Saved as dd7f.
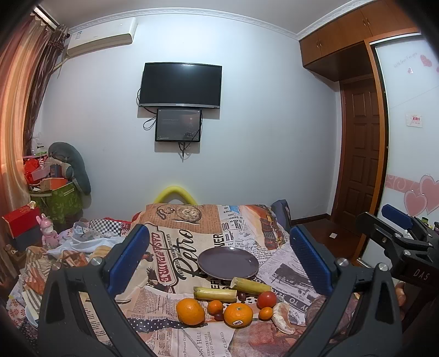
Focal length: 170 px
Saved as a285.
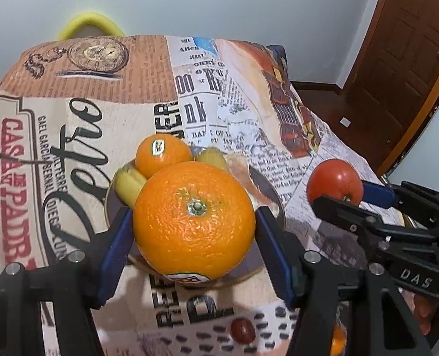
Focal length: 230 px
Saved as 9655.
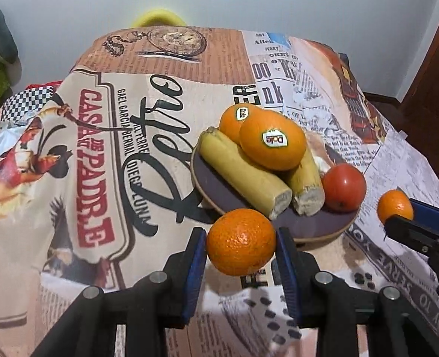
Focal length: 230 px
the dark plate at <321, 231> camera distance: 18.9 cm
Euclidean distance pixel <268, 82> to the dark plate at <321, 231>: 29.2 cm
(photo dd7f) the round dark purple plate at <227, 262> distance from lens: 50.4 cm
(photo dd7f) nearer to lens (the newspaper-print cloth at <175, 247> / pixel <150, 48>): The newspaper-print cloth at <175, 247>
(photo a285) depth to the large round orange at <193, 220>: 9.7 cm
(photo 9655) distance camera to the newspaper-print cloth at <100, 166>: 24.8 cm
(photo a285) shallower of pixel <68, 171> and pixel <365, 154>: Pixel <68, 171>
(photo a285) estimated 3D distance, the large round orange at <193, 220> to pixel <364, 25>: 227.6 cm
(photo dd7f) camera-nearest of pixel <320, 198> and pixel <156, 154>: Pixel <156, 154>
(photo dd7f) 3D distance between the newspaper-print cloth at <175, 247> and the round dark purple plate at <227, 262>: 20.3 cm
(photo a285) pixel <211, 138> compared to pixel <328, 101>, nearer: Pixel <211, 138>
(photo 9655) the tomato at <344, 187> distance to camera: 19.6 cm
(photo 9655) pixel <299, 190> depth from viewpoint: 20.7 cm
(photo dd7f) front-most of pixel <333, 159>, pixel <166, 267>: Pixel <166, 267>
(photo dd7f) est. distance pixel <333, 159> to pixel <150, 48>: 260.9 cm
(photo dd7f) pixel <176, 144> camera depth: 147.0 cm
